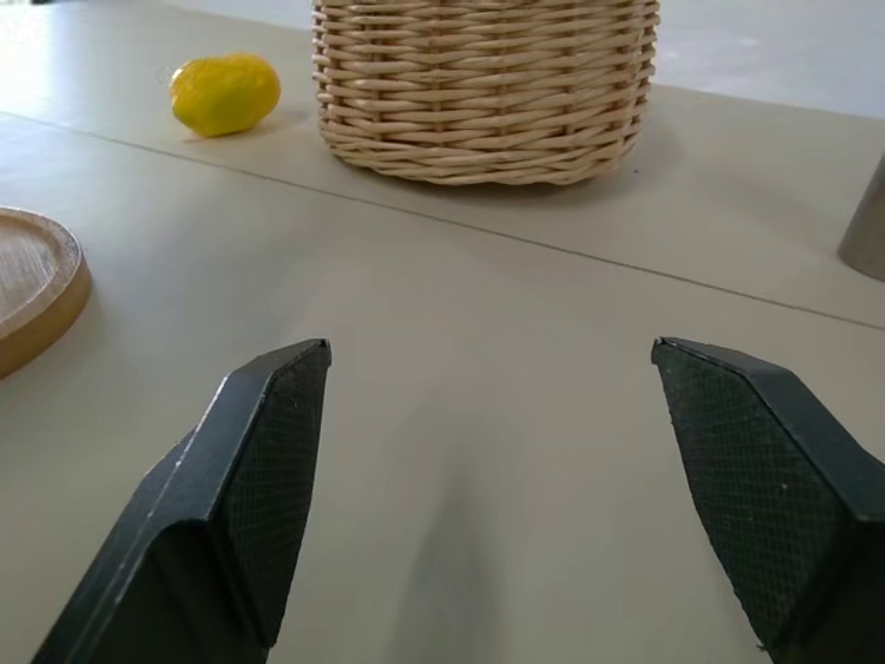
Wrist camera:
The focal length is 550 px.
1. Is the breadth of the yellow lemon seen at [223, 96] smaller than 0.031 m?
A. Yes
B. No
B
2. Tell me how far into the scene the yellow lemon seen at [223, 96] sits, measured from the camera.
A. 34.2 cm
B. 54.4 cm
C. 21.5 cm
A
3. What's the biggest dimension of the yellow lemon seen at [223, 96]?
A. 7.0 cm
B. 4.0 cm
A
